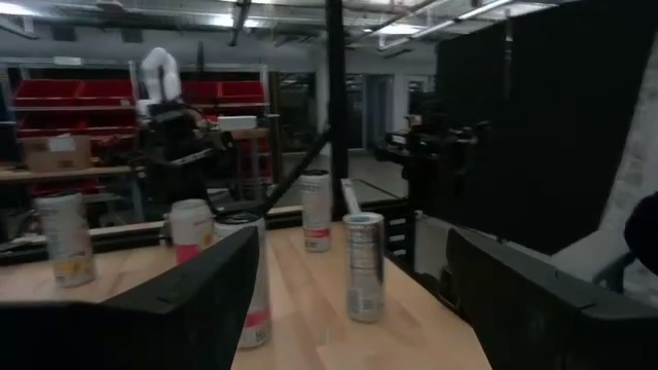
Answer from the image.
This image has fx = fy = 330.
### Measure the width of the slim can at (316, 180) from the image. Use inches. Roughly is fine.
2 inches.

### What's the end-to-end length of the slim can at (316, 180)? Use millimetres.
162 millimetres.

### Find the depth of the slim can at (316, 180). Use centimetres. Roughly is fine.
64 centimetres.

